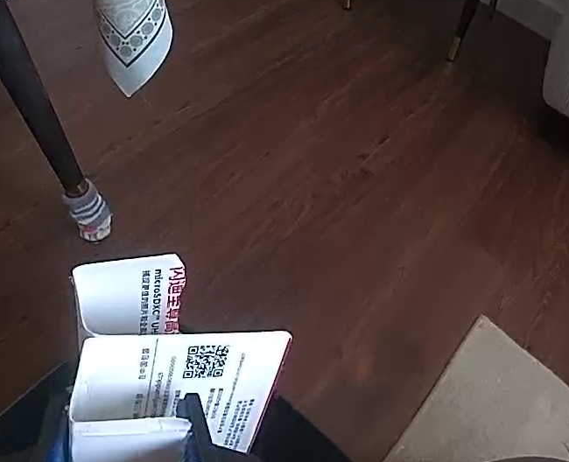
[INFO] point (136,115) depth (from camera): 35.7 in
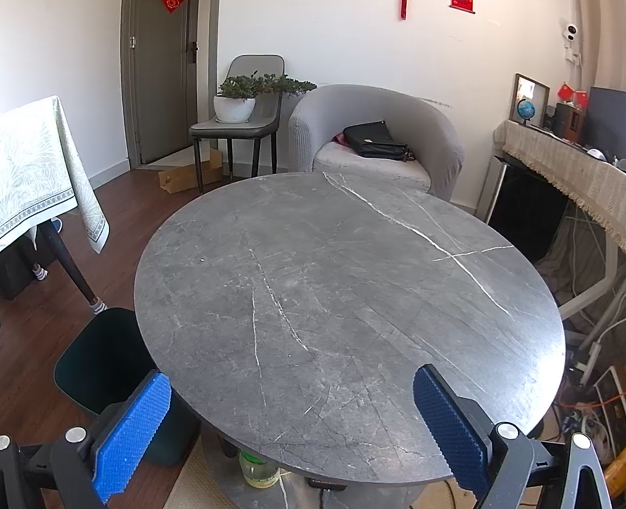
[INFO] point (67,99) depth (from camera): 52.2 in
